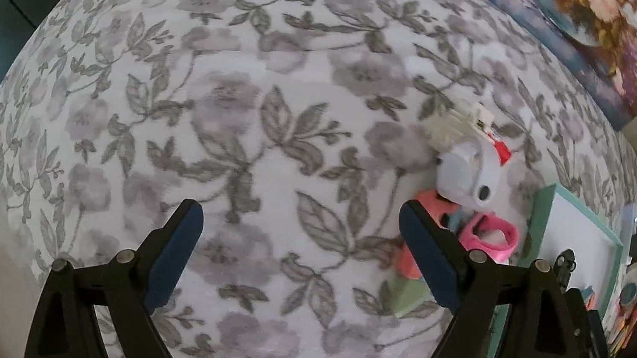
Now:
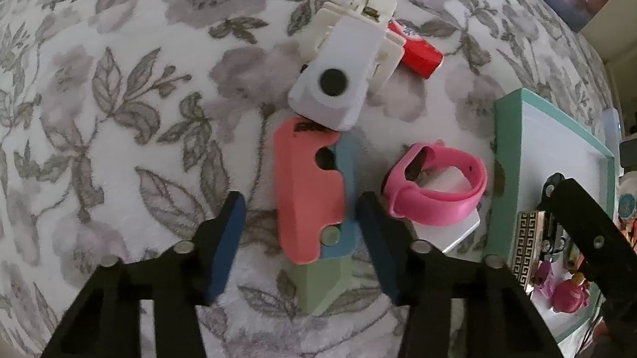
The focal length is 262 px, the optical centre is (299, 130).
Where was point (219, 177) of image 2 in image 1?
[362, 211]
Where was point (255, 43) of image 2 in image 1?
[397, 121]
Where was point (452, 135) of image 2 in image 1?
[503, 210]
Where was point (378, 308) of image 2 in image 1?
[434, 318]
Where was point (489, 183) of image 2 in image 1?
[519, 246]
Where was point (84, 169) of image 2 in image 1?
[243, 180]
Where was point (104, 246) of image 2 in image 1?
[246, 244]
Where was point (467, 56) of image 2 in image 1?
[525, 153]
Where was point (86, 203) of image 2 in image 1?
[238, 207]
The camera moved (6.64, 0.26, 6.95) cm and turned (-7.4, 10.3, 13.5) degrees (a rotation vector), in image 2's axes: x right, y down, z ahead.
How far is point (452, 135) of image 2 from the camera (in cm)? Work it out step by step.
In image 1: (503, 210)
Lens distortion: too large to triangulate
Depth by eye ≈ 15.6 cm
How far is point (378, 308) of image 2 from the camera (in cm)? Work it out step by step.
In image 1: (434, 318)
Lens distortion: too large to triangulate
Depth by eye ≈ 12.5 cm
